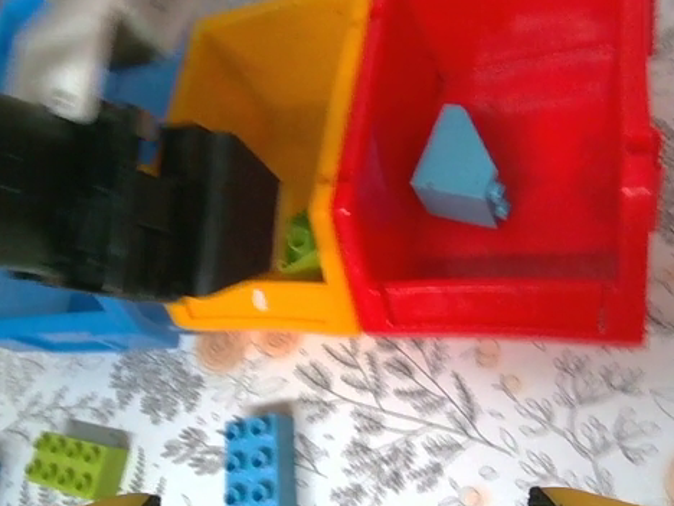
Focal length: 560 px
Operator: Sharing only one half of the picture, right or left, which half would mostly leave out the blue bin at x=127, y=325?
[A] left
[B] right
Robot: B
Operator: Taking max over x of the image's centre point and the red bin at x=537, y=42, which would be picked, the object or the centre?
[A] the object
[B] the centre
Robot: A
